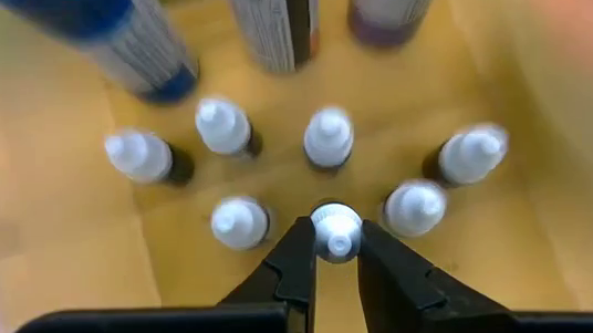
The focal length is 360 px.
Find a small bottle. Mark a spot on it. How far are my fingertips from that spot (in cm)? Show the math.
Where the fingertips would meet: pixel (345, 239), depth ~ 11.0 cm
Small bottle: pixel (151, 162), depth ~ 12.4 cm
Ahead = object depth - fingertip depth = 12.4 - 11.0 = 1.4 cm
Right of the fingertips ~ -6.6 cm
Down from the fingertips ~ -2.4 cm
Straight-line distance = sqrt(ahead**2 + right**2 + down**2) = sqrt(1.4**2 + (-6.6)**2 + (-2.4)**2) = 7.2 cm
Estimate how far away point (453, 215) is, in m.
0.155
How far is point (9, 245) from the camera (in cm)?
15.8
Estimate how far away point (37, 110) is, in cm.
16.7
